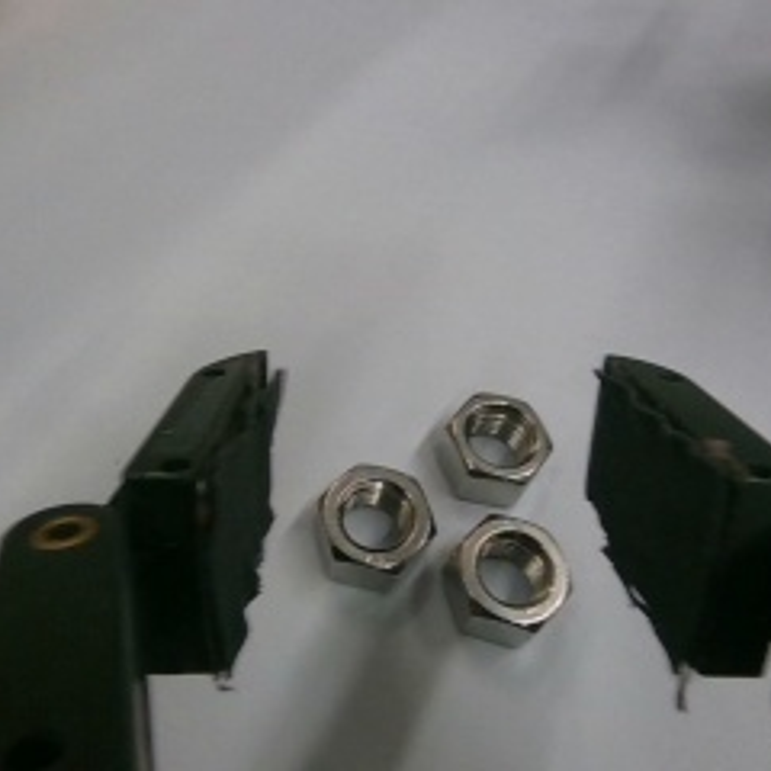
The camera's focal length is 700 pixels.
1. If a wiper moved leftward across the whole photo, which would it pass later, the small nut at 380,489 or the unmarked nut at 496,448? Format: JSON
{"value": "the small nut"}
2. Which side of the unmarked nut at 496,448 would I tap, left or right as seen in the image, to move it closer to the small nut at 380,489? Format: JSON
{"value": "right"}
